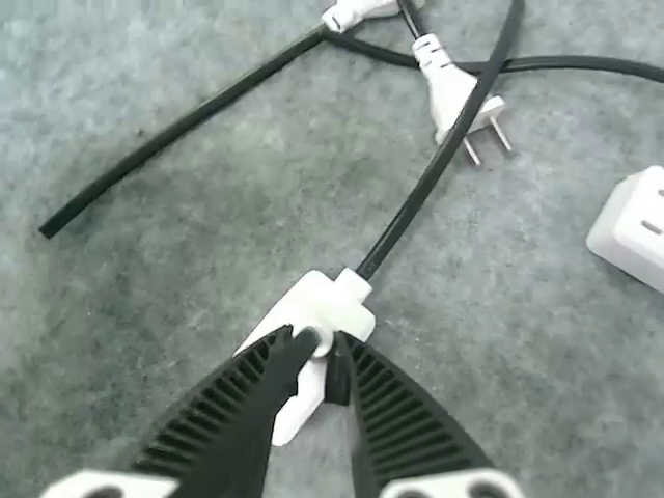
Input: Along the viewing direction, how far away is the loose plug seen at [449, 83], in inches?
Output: In this image, the depth of the loose plug seen at [449, 83] is roughly 6.4 in.
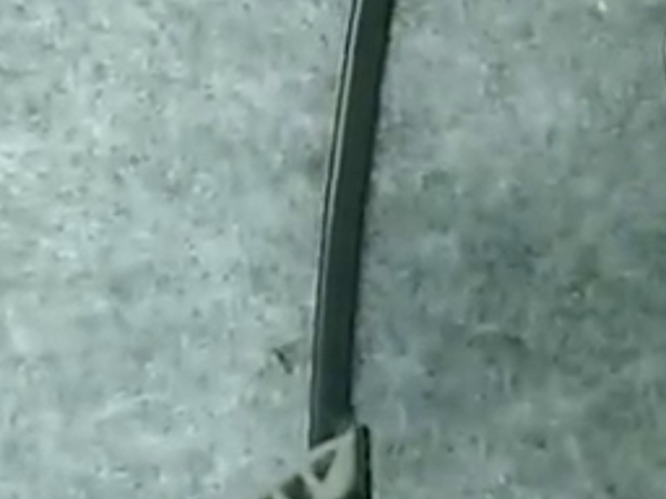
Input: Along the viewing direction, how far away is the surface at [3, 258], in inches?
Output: In this image, the depth of the surface at [3, 258] is roughly 6.7 in.
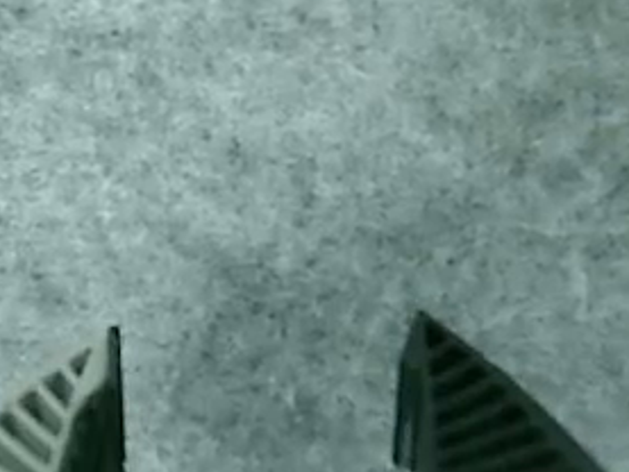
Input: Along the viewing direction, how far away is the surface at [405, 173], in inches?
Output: In this image, the depth of the surface at [405, 173] is roughly 6.1 in.
